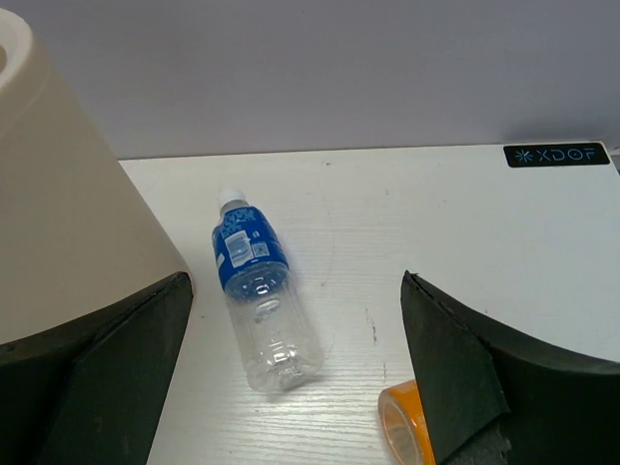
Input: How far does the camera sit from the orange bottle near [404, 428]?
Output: around 0.264m
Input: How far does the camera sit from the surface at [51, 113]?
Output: around 0.194m
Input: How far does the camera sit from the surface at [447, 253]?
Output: around 0.395m
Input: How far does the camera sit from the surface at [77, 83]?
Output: around 0.414m
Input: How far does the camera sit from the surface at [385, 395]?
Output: around 0.281m
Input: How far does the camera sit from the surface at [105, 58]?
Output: around 0.389m
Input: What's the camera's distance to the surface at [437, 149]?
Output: around 0.469m
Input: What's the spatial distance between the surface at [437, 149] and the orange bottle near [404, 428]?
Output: around 0.323m
